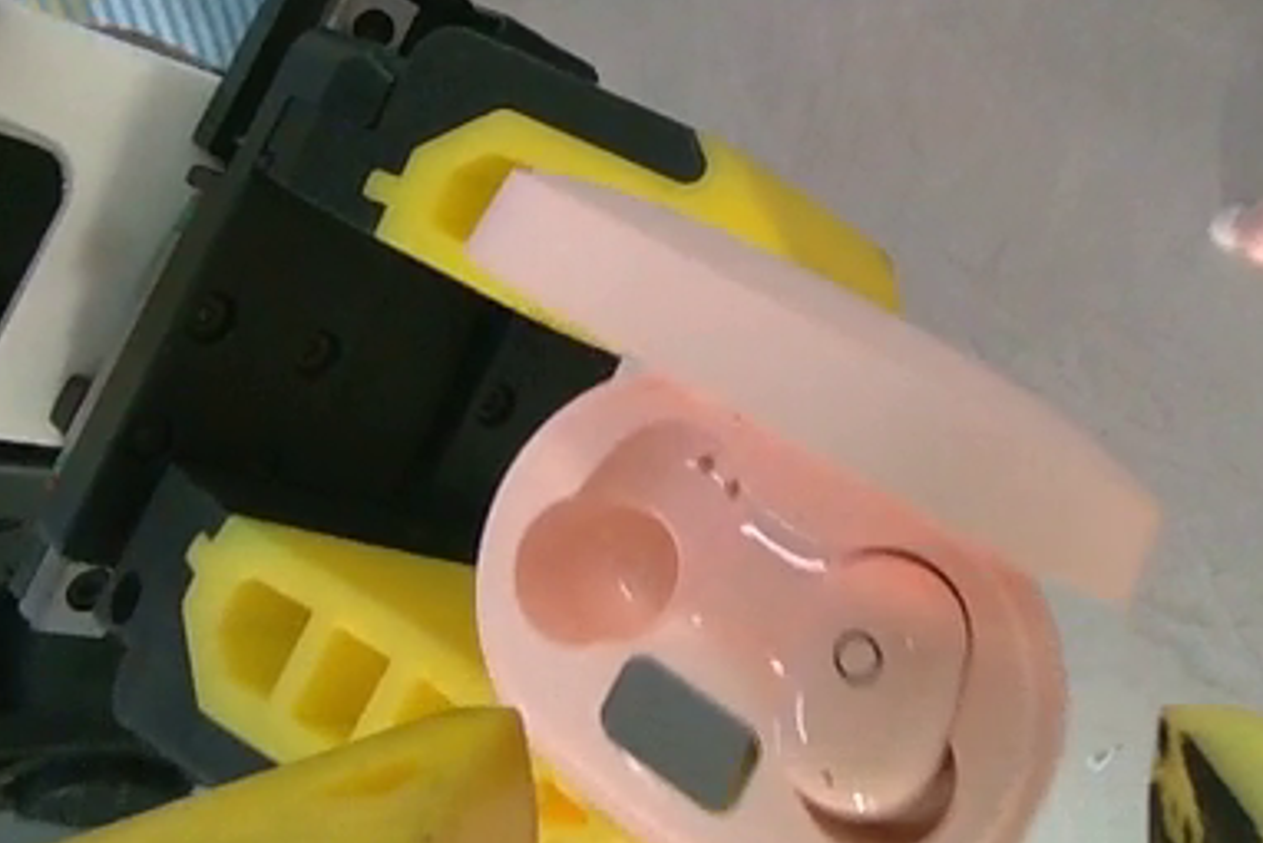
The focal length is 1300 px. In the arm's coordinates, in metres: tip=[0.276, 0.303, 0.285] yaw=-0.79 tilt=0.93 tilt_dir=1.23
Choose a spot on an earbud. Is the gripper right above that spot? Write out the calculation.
Earbud: pixel (874, 662)
Where the gripper would land: (937, 772)
Error right in the picture ≈ -0.005 m
Error up in the picture ≈ 0.009 m
Picture right, in the arm's axes = (cos(yaw), sin(yaw)) = (cos(-0.79), sin(-0.79)) = (0.704, -0.710)
Picture up, in the arm's axes = (-sin(yaw), cos(yaw)) = (0.710, 0.704)
Move = error right * picture right + error up * picture up = -0.005 * (0.704, -0.710) + 0.009 * (0.710, 0.704) = (0.003, 0.010) m
Target = tip + move = (0.276, 0.303) + (0.003, 0.010) = (0.279, 0.313) m
Length of the move = sqrt(0.003^2 + 0.010^2) = 0.010 m
Lined up (within 0.02 m)? 0.010 < 0.02, so yes
